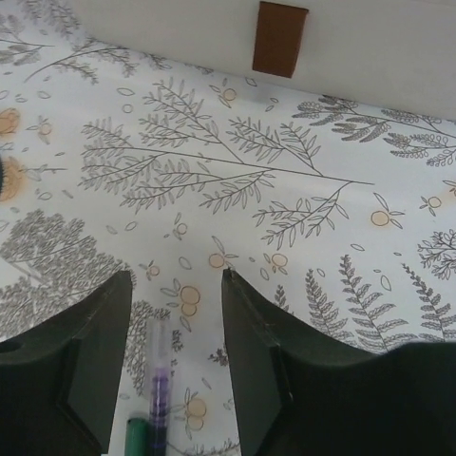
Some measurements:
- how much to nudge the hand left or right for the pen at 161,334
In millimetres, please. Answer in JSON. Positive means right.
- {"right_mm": -9}
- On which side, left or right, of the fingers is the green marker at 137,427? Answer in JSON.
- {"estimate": "left"}
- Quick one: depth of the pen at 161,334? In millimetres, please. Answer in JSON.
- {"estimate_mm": 207}
